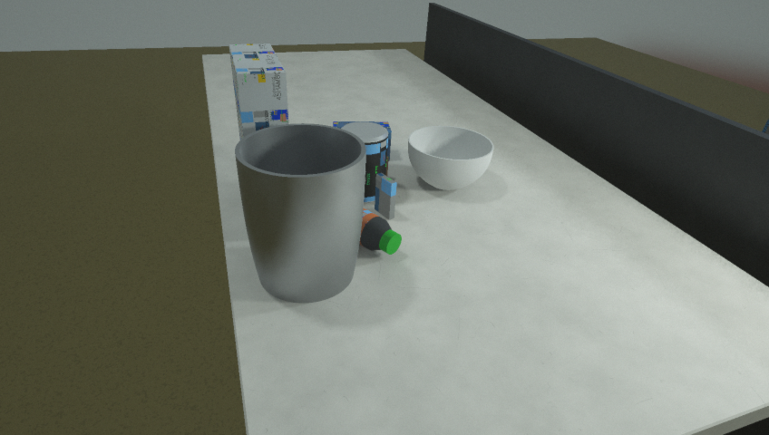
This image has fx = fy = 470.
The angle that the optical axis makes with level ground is 32°.
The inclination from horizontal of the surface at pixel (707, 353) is 0°.
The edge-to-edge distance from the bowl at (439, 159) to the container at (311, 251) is 189mm.
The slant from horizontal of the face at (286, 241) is 87°.
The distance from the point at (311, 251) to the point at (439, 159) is 303mm.
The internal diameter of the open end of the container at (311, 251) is 128mm.
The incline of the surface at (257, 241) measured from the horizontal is 86°.
